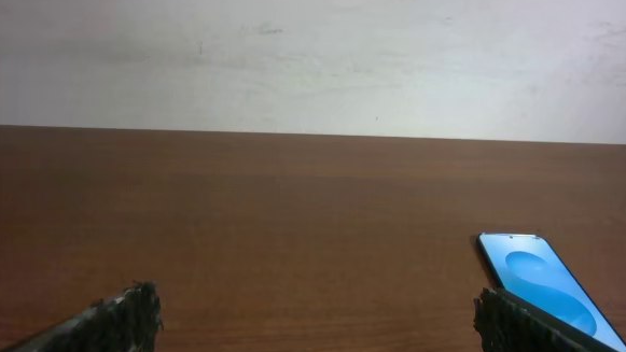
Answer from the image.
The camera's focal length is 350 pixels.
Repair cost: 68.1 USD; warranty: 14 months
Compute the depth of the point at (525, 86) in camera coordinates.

Approximately 59.1 centimetres.

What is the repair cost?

68.1 USD

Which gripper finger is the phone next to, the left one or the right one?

The phone is next to the right gripper finger.

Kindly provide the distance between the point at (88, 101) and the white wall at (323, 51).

Around 40.5 centimetres.

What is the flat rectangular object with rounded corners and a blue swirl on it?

A smartphone

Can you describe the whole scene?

A brown wooden surface fills most of the view, with a plain whitish wall behind it. A phone with a light blue screen lies at the right, and two dark gripper fingers reach in from the bottom corners.

